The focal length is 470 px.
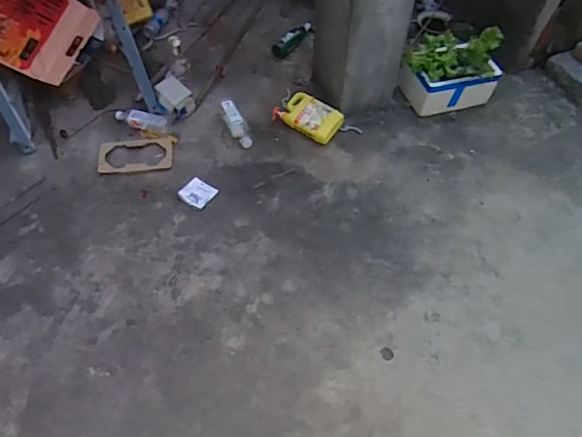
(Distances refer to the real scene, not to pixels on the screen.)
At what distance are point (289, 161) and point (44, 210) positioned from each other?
886mm

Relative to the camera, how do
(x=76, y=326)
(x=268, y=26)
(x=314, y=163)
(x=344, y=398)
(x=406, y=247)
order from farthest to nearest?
(x=268, y=26) > (x=314, y=163) > (x=406, y=247) > (x=76, y=326) > (x=344, y=398)

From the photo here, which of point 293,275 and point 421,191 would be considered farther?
point 421,191

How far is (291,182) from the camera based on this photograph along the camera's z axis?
5.637 feet

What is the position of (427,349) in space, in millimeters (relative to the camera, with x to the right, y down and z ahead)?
(397, 382, 1364)

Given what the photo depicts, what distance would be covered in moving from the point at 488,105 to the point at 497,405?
1228mm

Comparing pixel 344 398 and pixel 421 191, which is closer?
pixel 344 398

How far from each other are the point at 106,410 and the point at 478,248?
124.9cm

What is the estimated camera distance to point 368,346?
4.501 feet

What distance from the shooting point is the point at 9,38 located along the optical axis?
72.73 inches

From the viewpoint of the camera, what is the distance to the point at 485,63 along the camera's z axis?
1796mm

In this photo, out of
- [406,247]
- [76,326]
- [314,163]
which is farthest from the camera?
[314,163]

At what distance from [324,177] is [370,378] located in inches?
28.88

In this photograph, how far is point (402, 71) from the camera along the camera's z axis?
1861mm

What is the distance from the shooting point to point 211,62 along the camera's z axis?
2.037 metres

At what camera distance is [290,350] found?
135.7cm

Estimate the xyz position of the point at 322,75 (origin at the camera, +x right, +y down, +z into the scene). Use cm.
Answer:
(12.5, -57.1, 186.3)

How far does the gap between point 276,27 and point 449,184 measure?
1.128m

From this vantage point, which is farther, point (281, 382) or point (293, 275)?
point (293, 275)

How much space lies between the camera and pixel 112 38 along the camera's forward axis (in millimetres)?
1972

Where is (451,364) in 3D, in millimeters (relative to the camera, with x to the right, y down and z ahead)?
(461, 418, 1341)

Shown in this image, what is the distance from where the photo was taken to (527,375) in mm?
1350

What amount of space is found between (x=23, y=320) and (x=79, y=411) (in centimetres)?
33.9
